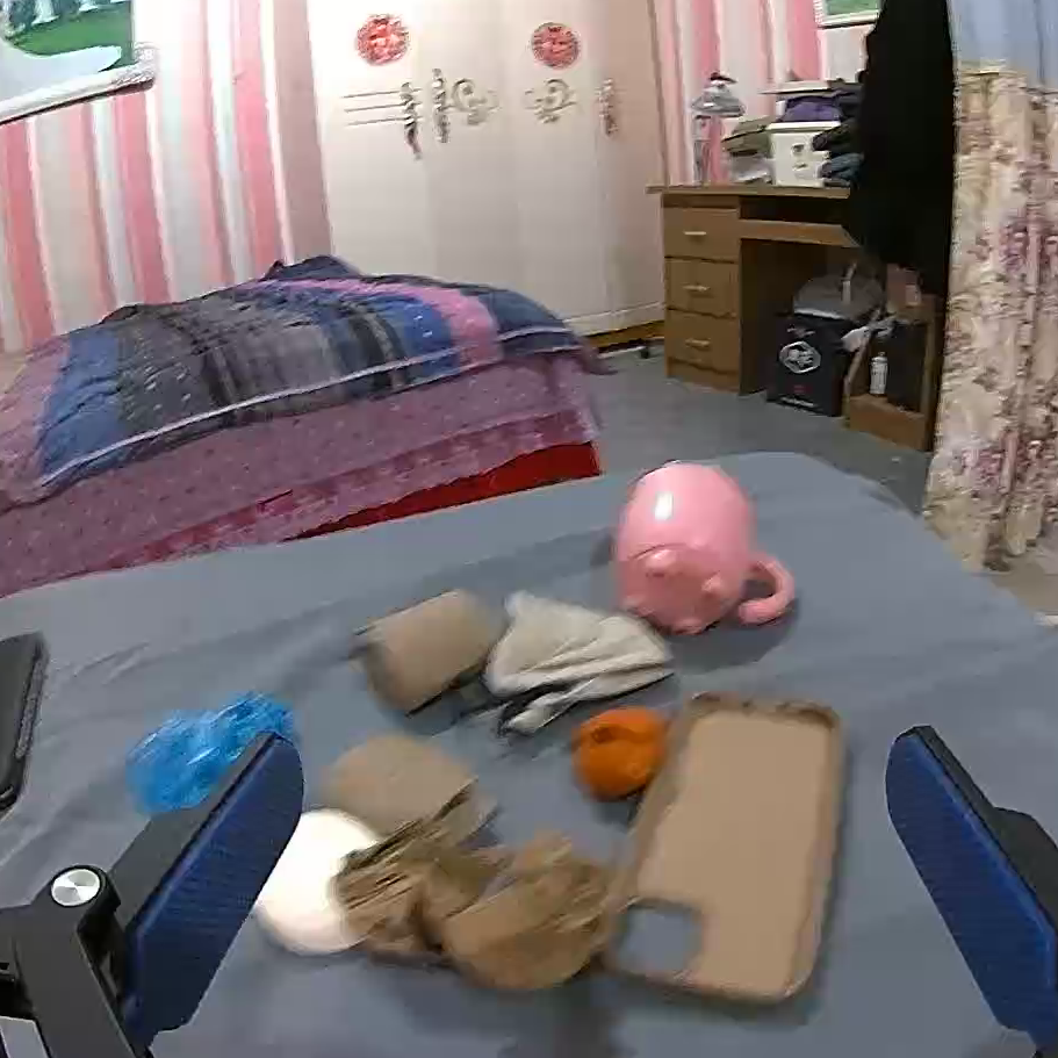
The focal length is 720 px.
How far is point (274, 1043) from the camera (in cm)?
18.3
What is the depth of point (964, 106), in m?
0.902
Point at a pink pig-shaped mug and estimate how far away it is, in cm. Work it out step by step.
Location: (695, 555)
Edges: (686, 462), (710, 626)
Size in pixels = sqrt((710 - 686)^2 + (626 - 462)^2) = 166 px
Real size ≈ 9.0 cm
Distance = focal length * real size / size in pixels = 720 * 9.0 / 166 = 39.0 cm
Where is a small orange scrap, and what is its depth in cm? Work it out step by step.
Location: (619, 749)
Edges: (571, 754), (664, 754)
Size in pixels = 664 - 571 = 93 px
Real size ≈ 3.8 cm
Distance = focal length * real size / size in pixels = 720 * 3.8 / 93 = 29.4 cm
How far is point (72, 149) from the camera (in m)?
1.993
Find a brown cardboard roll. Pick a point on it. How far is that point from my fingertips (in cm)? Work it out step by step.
Where the fingertips would meet: pixel (588, 725), depth ≈ 13.1 cm
Brown cardboard roll: pixel (427, 654), depth ≈ 33.8 cm
Forward = object depth - fingertip depth = 33.8 - 13.1 = 20.7 cm
Right of the fingertips ≈ -7.7 cm
Down from the fingertips ≈ 2.1 cm
Distance = sqrt(forward^2 + right^2 + down^2) = sqrt(20.7^2 + (-7.7)^2 + 2.1^2) = 22.2 cm
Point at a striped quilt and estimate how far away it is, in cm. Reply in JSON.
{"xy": [184, 381], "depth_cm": 103.9}
